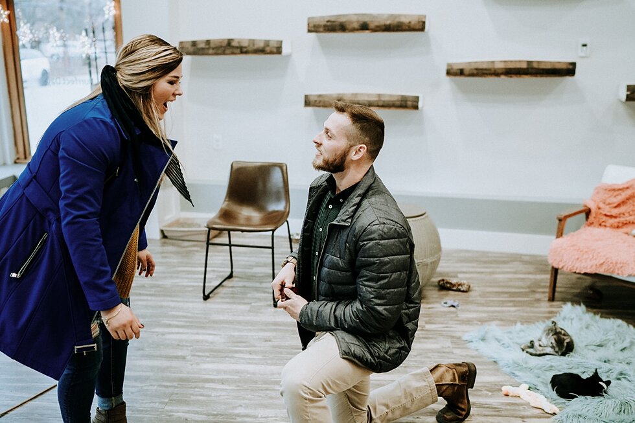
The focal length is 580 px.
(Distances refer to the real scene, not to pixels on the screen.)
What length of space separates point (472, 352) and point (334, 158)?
161cm

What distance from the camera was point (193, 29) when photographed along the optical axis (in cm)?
488

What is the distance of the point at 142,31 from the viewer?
459 centimetres

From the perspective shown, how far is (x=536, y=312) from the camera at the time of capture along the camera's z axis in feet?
11.1

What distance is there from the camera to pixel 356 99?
4504 mm

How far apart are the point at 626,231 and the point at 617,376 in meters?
1.31

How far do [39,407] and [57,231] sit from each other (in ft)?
4.07

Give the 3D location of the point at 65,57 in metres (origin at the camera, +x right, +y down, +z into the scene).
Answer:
(-2.15, -1.32, 4.93)

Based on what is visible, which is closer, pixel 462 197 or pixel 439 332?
pixel 439 332

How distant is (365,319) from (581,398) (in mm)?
1330

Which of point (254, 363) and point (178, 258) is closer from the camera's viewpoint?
point (254, 363)

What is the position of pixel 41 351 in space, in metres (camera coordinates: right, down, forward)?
(-0.76, 0.39, 1.59)

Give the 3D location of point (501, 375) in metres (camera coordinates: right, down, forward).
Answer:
(0.86, 0.77, 2.69)

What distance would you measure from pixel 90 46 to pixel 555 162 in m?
3.93

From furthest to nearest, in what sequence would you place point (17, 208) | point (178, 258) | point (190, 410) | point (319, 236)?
point (178, 258)
point (190, 410)
point (319, 236)
point (17, 208)

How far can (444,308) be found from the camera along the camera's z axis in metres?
3.44

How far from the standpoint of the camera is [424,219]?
355 cm

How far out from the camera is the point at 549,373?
8.76 ft

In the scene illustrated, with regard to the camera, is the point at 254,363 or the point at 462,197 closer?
the point at 254,363

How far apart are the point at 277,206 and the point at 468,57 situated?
76.2 inches

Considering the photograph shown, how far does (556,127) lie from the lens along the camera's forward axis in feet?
14.5

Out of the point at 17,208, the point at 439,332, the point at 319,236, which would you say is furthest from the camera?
the point at 439,332

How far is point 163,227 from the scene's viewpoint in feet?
15.7
